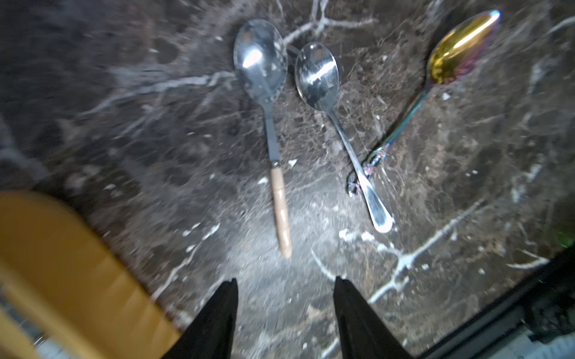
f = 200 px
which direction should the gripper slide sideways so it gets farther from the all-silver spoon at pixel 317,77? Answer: left
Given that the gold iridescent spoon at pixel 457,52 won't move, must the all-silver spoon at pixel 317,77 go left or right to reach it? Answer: right
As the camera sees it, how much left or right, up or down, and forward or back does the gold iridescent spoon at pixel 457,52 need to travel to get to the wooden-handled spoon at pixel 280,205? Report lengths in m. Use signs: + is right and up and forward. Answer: -0.144, -0.117, +0.008
